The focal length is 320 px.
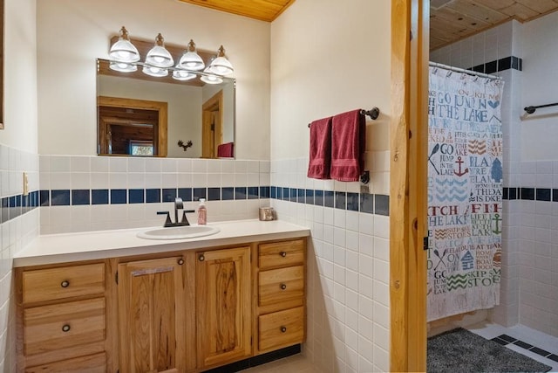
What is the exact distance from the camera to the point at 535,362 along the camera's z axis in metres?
2.03

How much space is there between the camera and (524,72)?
2477 mm

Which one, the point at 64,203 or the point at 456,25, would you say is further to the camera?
the point at 456,25

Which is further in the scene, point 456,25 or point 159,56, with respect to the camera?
point 456,25

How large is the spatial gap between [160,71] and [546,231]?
300cm

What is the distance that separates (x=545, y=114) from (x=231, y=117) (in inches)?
91.2

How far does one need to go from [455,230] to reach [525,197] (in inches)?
26.2

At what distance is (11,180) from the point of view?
4.51ft

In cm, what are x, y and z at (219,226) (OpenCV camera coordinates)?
(-42, 28, 225)

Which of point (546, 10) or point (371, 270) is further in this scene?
point (546, 10)

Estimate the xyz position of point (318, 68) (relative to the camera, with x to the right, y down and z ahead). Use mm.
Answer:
(250, -743, 2033)

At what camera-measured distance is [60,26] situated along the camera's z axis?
6.41 feet

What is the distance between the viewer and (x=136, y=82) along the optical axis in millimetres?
2156

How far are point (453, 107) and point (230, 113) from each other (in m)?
1.63

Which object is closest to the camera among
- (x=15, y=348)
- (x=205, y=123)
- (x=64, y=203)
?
(x=15, y=348)

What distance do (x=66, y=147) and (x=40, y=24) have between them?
0.73 metres

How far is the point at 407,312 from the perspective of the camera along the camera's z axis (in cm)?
143

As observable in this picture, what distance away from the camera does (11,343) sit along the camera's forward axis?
1399 mm

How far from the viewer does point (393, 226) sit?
4.80 feet

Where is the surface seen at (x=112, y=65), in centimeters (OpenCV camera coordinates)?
(-108, -78, 208)

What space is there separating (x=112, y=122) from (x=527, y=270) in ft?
10.5

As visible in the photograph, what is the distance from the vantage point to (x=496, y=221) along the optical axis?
2461mm

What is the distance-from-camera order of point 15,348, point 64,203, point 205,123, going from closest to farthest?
point 15,348 < point 64,203 < point 205,123
